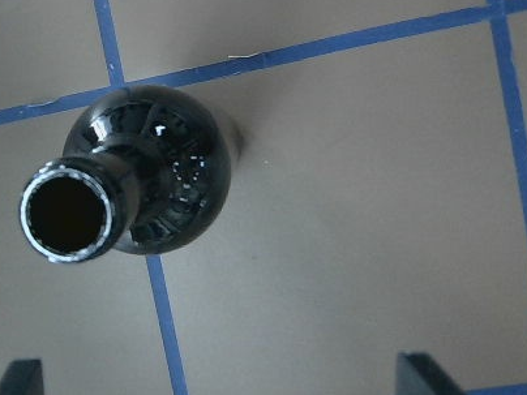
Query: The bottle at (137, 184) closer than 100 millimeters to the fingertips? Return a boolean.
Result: True
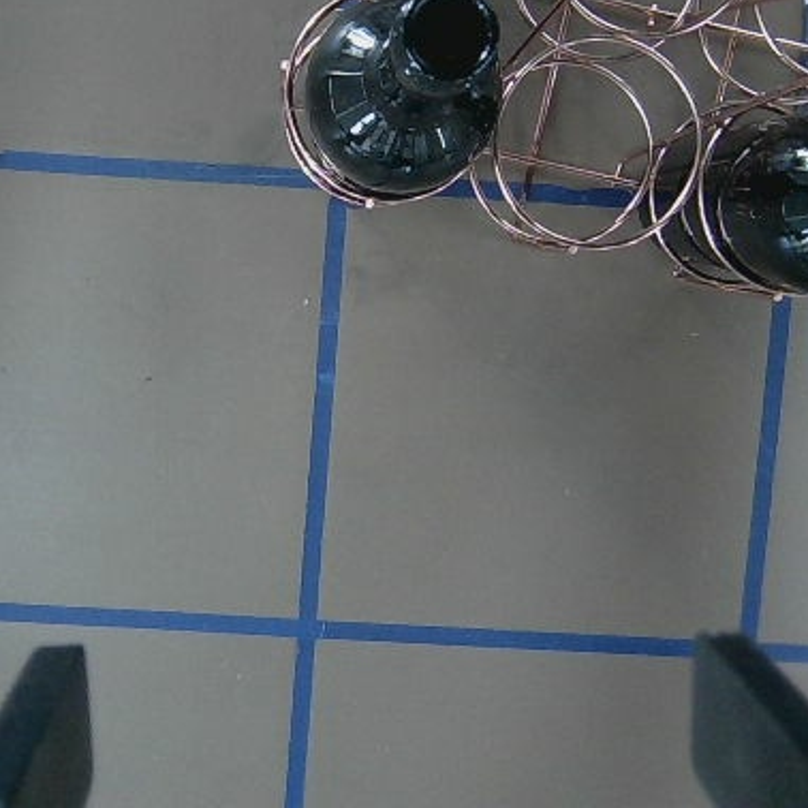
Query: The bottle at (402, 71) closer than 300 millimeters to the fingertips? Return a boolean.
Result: True
